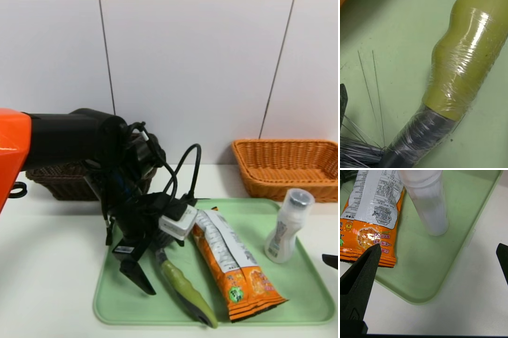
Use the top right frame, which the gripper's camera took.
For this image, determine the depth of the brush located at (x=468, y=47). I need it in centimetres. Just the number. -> 11.5
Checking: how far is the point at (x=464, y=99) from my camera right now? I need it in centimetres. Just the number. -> 11.7
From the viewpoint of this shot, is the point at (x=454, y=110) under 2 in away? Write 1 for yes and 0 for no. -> 0
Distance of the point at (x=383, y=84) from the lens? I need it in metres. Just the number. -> 0.155
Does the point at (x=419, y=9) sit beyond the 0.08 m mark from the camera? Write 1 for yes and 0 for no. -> 1
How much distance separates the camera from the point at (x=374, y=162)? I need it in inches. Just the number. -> 5.0
